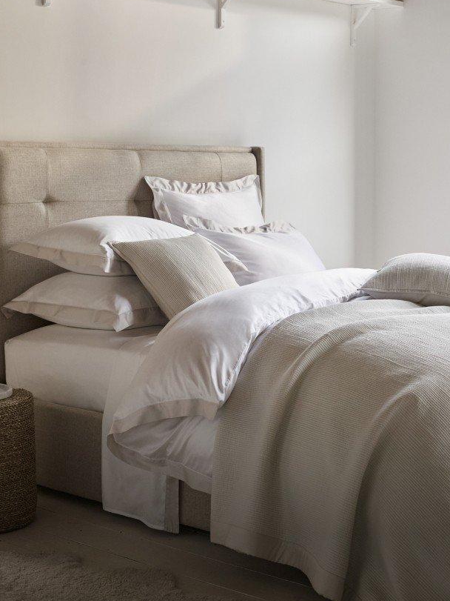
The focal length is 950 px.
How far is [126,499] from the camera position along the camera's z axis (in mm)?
2852

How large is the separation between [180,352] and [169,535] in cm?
60

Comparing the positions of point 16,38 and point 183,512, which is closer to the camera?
point 183,512

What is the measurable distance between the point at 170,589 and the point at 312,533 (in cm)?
38

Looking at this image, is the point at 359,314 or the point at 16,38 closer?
the point at 359,314

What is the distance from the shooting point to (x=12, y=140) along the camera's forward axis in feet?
10.9

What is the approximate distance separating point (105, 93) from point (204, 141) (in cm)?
59

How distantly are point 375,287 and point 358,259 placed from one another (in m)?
1.93

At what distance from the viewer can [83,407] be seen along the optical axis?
9.83 ft

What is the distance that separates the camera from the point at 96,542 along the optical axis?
2.71 meters

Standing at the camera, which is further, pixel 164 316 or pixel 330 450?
pixel 164 316

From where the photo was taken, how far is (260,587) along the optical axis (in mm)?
2426

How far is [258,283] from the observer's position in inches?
112

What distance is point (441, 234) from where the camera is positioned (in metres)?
4.84

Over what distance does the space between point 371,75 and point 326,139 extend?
53 cm

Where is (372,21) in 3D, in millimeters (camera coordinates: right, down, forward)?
(774, -1457, 4937)

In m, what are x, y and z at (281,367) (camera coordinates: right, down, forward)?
(0.14, 0.17, 2.45)

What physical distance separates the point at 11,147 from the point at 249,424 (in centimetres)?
138

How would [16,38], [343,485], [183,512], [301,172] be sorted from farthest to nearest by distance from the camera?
[301,172], [16,38], [183,512], [343,485]

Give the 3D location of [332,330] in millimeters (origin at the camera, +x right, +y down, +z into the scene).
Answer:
(284, 80, 2524)

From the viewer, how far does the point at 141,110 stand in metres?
3.78

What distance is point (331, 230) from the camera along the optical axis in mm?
4835

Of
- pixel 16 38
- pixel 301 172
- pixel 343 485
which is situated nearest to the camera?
pixel 343 485
